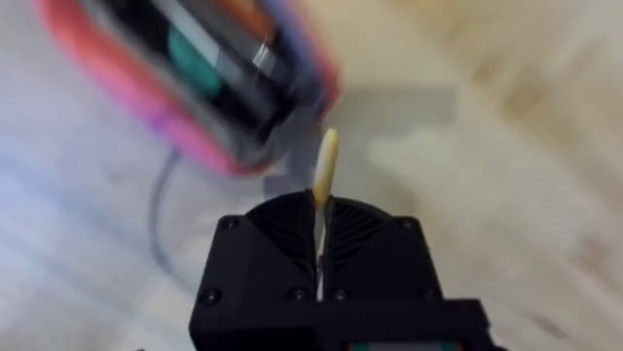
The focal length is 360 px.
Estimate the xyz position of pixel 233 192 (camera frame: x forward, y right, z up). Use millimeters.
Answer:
(261, -61, -16)

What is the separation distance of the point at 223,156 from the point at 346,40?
12.5 centimetres

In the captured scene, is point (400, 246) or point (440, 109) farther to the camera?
point (440, 109)

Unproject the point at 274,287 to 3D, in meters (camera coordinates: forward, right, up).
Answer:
(0.121, -0.014, -0.040)

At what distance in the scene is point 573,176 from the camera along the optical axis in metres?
0.293

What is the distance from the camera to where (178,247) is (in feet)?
0.870

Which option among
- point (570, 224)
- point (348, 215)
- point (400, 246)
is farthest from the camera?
point (570, 224)

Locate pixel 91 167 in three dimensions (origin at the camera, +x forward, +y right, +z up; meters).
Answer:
(0.245, -0.154, 0.002)

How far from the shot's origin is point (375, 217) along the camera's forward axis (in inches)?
6.32

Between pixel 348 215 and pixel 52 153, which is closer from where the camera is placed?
pixel 348 215

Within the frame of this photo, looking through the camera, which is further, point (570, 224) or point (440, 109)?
point (570, 224)

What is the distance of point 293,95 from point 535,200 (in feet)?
0.735

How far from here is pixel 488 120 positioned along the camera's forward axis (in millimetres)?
272

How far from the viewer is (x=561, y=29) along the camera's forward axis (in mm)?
261

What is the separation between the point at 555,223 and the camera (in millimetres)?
302

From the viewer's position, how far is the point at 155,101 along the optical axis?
16.8cm

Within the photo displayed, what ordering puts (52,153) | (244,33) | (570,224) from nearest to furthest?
(244,33)
(52,153)
(570,224)

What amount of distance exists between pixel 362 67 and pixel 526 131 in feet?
0.461

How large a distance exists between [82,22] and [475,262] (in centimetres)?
31.2

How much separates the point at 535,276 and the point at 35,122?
40.5 cm

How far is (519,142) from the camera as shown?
280 mm

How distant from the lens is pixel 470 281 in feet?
0.998

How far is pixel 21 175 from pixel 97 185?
0.158 ft
